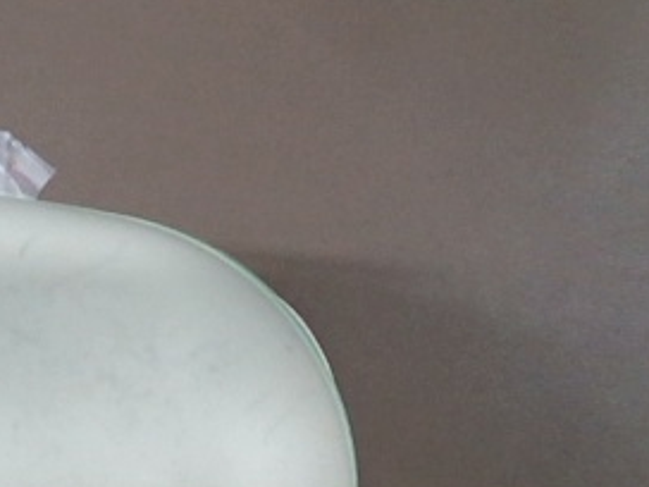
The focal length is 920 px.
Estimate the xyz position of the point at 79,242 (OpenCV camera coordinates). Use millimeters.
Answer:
(-44, 0, 163)

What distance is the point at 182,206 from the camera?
0.341 m

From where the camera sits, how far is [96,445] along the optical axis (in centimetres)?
15.4

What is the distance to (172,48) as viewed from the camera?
346 mm

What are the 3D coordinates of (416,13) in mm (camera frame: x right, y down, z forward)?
(31, -82, 346)

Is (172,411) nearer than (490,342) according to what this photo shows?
Yes

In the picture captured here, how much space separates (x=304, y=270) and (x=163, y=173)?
6.4 centimetres

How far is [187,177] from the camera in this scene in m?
0.342

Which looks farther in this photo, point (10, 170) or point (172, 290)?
point (10, 170)

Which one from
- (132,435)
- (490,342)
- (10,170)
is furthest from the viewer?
(490,342)

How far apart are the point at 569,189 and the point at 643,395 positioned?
76 millimetres

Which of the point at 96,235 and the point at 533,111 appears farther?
the point at 533,111

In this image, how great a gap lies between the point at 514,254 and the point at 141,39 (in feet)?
0.516

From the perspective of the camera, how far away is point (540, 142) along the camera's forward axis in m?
0.342

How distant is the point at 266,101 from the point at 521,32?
93 mm

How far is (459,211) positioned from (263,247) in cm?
7.1

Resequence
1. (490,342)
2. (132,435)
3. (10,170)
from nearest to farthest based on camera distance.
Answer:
(132,435), (10,170), (490,342)

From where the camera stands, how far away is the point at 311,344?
175 millimetres

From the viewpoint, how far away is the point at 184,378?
0.518 ft

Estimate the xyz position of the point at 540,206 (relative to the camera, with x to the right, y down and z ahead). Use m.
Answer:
(0.074, -0.012, 0.340)

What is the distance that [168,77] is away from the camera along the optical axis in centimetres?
34.5

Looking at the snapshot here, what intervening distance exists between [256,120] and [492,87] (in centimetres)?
8.4

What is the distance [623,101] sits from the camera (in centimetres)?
34.3
